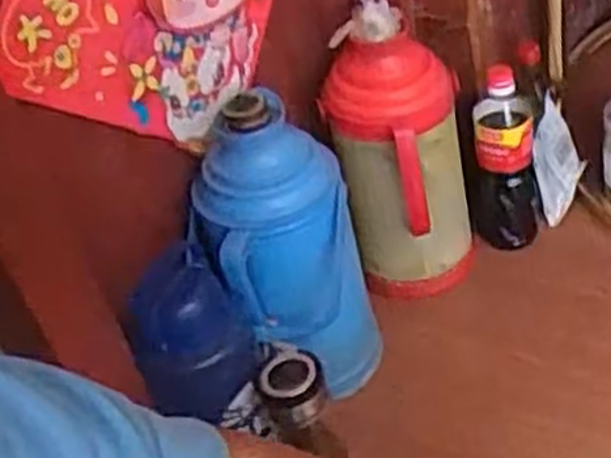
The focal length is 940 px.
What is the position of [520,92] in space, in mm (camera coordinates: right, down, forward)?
(269, -174, 1160)

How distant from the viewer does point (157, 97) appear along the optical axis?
939mm

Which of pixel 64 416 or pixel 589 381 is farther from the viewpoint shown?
pixel 589 381

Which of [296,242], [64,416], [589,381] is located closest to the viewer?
[64,416]

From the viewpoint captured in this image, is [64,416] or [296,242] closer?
[64,416]

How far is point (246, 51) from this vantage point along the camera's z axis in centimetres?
102.4

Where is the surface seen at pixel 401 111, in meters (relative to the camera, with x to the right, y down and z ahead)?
(0.106, -0.129, 1.039)

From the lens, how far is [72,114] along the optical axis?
86.2 cm

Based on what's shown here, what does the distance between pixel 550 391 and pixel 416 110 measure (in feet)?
1.222

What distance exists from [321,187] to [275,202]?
2.01 inches

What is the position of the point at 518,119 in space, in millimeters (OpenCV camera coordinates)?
(269, -139, 1168)

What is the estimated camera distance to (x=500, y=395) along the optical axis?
3.694ft

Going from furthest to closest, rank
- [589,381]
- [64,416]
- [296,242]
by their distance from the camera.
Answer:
[589,381] > [296,242] > [64,416]

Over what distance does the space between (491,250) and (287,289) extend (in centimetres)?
34.7

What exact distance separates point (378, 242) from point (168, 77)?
1.152 ft

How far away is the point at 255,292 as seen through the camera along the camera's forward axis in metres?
0.993

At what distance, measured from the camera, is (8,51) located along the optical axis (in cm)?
79.2

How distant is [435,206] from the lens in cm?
109.4

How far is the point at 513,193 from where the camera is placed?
1178 millimetres

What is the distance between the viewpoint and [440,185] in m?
1.075

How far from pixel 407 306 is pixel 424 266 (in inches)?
3.41

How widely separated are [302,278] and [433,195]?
193 mm
